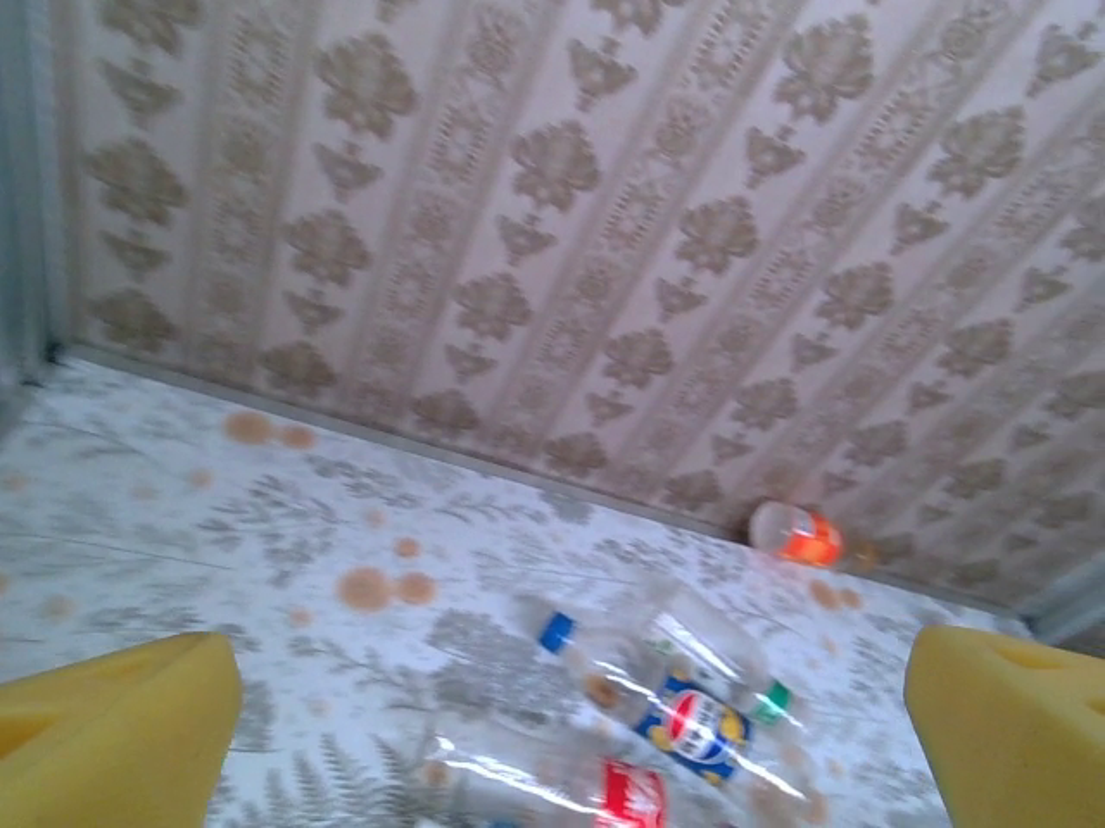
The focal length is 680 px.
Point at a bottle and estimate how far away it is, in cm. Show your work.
Location: (634, 682)
Edge pixels: (548, 623), (808, 799)
Apparent size = sqrt((808 - 548)^2 + (799 - 623)^2) = 314 px
Actual size ≈ 23.4 cm
Distance = focal length * actual size / apparent size = 680 * 23.4 / 314 = 50.7 cm
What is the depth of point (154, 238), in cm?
53.0
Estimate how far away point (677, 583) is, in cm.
65.8
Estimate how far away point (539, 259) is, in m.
0.549
